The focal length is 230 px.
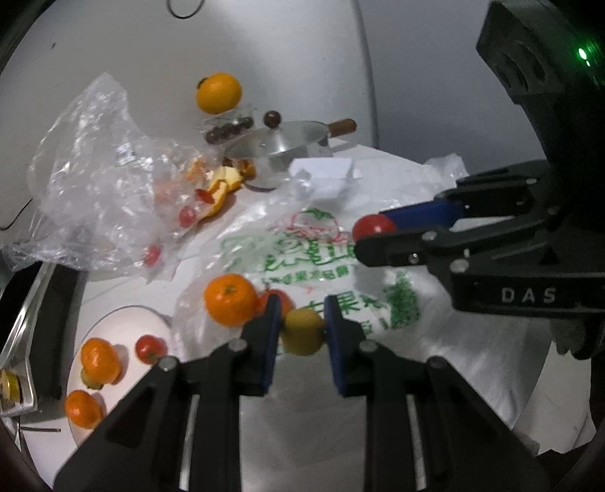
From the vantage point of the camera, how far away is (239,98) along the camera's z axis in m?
0.393

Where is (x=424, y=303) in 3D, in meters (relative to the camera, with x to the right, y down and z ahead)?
(0.099, 0.048, 0.163)

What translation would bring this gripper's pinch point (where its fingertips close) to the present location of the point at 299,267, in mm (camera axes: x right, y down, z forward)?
(-1, -13, 86)

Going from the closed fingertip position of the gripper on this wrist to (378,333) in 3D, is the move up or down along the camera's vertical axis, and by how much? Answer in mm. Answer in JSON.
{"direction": "down", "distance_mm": 32}

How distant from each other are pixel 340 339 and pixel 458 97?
19.30 inches

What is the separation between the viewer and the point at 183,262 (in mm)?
260

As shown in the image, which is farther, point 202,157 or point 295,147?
point 202,157

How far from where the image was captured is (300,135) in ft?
1.069

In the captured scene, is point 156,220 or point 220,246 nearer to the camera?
point 220,246

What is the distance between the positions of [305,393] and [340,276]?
105 millimetres

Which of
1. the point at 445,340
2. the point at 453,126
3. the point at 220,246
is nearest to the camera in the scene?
the point at 445,340

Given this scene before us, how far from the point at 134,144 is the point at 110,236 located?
0.414 ft

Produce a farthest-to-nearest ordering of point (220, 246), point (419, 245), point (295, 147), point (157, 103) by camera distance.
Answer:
point (157, 103)
point (295, 147)
point (220, 246)
point (419, 245)

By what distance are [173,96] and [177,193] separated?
32.8 centimetres

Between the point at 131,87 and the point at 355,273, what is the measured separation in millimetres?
585

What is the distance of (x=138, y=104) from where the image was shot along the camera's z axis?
0.355m

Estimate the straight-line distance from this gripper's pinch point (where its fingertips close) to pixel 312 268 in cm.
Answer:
8.5

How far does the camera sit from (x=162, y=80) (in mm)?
358

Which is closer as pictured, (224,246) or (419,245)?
(419,245)

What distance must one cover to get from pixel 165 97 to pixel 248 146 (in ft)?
0.999

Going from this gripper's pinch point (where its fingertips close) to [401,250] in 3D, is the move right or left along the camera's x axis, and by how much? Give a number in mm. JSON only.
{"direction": "right", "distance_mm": 50}

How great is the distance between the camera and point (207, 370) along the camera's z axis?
63 millimetres

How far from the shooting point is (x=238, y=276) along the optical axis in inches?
7.01

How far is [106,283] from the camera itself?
263 millimetres

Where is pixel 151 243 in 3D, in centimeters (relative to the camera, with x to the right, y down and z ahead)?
(-18.9, -0.1, 24.8)

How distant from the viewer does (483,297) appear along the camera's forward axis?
5.3 centimetres

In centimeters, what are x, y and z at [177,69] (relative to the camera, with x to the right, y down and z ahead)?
(-28.7, -40.4, 36.2)
